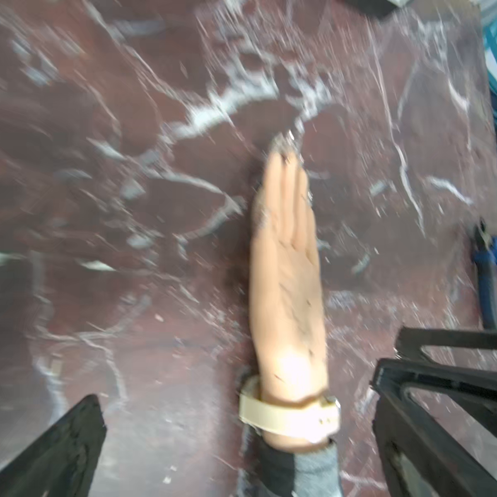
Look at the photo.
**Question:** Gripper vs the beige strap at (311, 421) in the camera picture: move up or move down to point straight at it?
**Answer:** Camera frame says down.

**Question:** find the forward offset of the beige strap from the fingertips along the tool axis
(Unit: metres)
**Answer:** Something like 0.043 metres.

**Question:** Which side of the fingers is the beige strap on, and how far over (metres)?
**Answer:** Approximately 0.045 metres right.

